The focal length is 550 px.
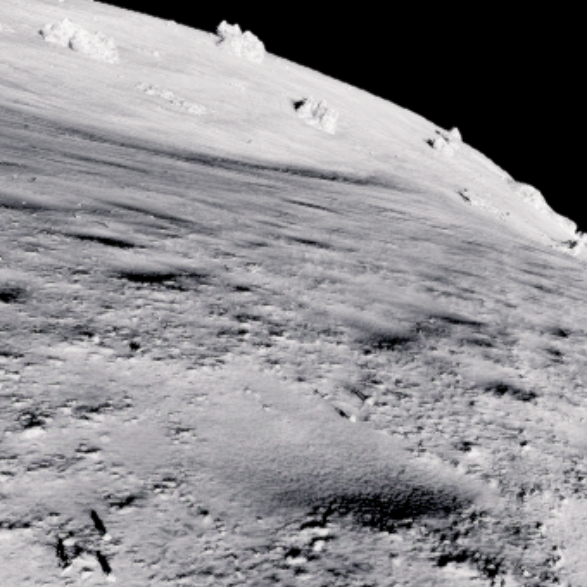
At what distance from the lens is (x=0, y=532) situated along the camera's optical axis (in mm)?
2154

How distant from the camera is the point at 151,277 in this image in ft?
16.9

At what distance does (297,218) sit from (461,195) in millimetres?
50850

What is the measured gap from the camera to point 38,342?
347 centimetres

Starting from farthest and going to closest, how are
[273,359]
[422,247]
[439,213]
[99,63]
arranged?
[99,63]
[439,213]
[422,247]
[273,359]

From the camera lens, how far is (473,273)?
10644 millimetres

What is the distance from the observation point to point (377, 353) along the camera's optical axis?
4746 mm

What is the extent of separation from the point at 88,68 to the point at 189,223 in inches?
1959

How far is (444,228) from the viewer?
59.2 feet

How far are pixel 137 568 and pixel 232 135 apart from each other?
48039 mm

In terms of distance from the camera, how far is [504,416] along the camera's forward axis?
13.6 ft

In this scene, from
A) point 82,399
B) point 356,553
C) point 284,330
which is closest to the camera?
point 356,553

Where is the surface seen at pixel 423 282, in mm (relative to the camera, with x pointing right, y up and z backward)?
(2035, 187, -8351)

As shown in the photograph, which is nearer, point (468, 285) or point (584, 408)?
point (584, 408)

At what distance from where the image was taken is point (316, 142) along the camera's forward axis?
57.1 metres

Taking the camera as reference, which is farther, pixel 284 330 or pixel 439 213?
pixel 439 213

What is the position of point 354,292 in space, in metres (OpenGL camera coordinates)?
(0.76, 0.03, -6.56)

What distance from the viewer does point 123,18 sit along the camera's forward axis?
73.5 m

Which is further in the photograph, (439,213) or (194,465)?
(439,213)

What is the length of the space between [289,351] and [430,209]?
2366cm

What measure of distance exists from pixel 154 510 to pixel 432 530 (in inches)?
48.4

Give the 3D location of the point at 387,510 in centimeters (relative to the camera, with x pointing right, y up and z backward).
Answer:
(47, -101, -273)

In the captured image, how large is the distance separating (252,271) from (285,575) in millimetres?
4047
